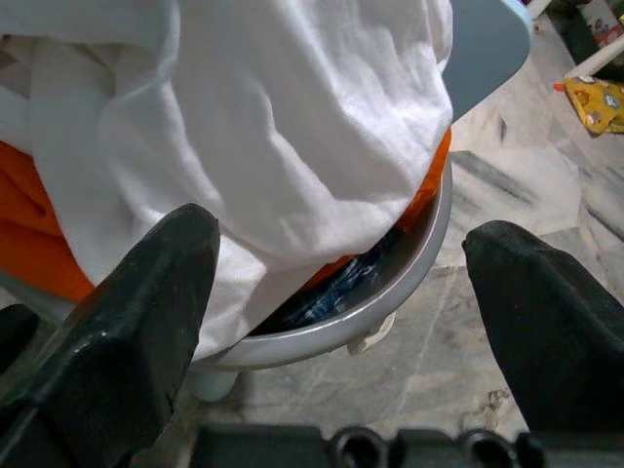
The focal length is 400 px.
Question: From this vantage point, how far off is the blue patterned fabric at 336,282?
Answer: Roughly 30 cm.

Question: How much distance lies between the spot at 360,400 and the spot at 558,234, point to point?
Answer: Around 83 cm, point to point.

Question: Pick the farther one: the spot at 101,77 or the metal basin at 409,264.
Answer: I'd go with the metal basin at 409,264.

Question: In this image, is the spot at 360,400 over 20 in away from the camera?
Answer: Yes.

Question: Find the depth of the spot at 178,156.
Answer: That's 15 cm.

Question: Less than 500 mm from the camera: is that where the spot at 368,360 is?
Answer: No.

